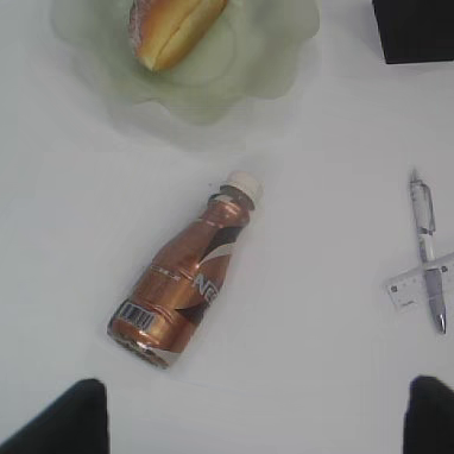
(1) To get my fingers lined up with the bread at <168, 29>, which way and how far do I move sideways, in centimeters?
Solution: left 6.9
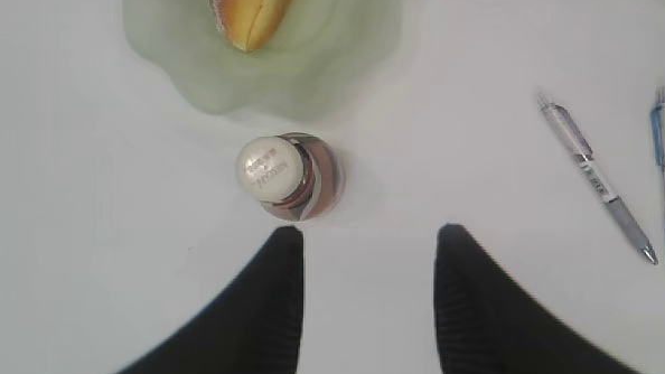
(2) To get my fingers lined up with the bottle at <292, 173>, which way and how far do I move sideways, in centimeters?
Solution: left 3.6
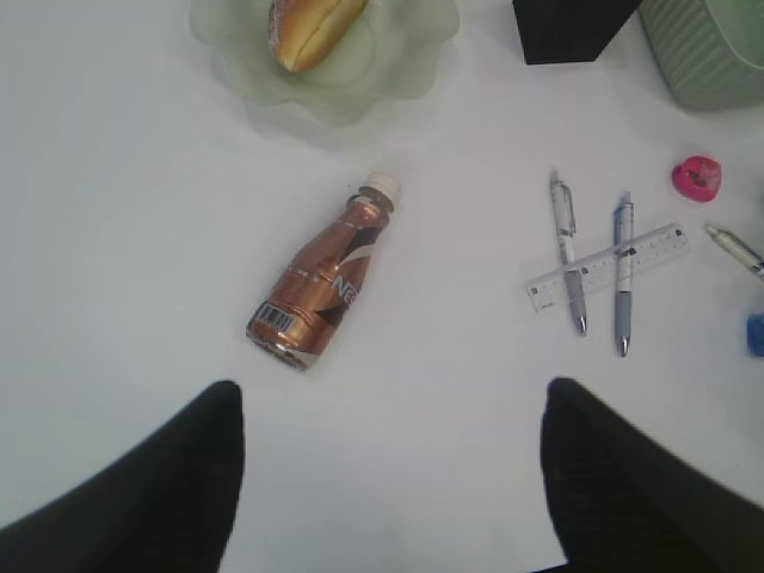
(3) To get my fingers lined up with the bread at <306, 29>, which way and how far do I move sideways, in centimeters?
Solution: left 6.7
